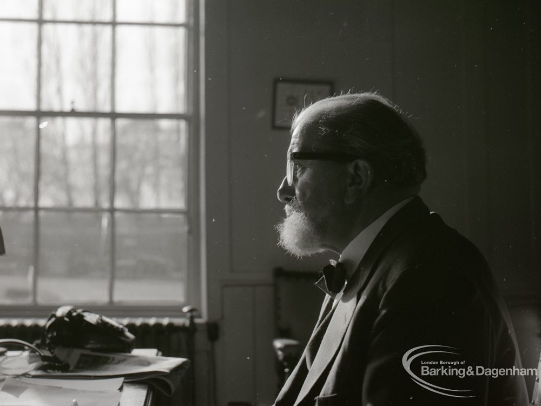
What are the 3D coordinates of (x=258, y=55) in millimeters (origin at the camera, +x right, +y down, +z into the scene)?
(-53, -637, 2131)

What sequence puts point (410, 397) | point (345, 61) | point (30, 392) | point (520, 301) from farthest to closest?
point (345, 61)
point (520, 301)
point (30, 392)
point (410, 397)

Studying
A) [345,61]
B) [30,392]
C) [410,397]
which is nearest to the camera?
[410,397]

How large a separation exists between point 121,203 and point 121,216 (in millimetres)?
62

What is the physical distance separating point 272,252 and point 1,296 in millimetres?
1262

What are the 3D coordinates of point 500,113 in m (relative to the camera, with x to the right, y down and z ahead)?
(0.88, -0.34, 1.88)

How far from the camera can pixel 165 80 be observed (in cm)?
243

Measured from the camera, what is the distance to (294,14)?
6.90 feet

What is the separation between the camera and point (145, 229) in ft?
7.78

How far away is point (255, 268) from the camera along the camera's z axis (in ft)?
7.06

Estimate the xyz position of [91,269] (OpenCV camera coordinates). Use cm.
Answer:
(-85, 32, 233)

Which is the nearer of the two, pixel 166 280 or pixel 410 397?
pixel 410 397

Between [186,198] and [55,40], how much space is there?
39.8 inches

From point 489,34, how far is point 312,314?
1297 millimetres

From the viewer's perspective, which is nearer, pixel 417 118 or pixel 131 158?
pixel 417 118

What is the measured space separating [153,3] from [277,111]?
0.90 meters

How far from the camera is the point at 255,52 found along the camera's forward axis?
213 centimetres

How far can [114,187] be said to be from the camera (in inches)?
92.6

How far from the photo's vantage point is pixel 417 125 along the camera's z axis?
191 centimetres

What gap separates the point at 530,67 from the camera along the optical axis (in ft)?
5.84

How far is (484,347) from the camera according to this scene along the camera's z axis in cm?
73

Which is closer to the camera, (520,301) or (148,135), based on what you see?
(520,301)

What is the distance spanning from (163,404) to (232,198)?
1066mm
